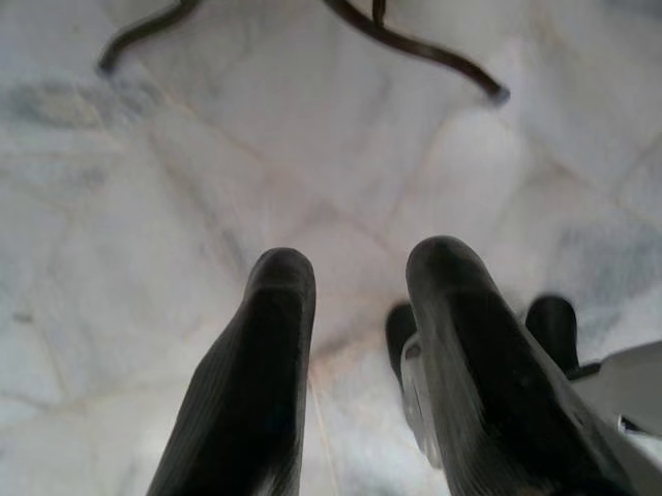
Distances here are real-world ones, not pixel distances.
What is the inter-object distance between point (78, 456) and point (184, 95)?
59.5 cm

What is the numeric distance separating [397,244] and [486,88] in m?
0.261

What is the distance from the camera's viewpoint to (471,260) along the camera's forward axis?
0.097 m

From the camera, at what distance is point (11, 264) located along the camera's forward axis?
2.216ft

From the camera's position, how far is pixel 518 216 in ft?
2.088

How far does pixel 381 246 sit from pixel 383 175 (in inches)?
4.34

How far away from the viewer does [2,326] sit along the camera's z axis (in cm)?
67.1

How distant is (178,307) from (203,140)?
267mm

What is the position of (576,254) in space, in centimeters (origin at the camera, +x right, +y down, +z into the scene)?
(36.3, 1.2, 63.0)

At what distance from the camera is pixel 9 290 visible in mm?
673

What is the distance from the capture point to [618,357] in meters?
0.390

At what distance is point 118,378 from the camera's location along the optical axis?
0.657 m

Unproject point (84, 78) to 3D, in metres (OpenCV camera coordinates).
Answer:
(-0.412, -0.278, 0.686)

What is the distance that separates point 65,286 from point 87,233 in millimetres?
93

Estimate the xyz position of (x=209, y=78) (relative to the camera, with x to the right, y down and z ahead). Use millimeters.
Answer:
(-201, -270, 669)

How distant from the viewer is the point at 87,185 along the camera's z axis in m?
0.674

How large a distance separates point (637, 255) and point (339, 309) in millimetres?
452

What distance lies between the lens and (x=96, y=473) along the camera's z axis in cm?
65.4
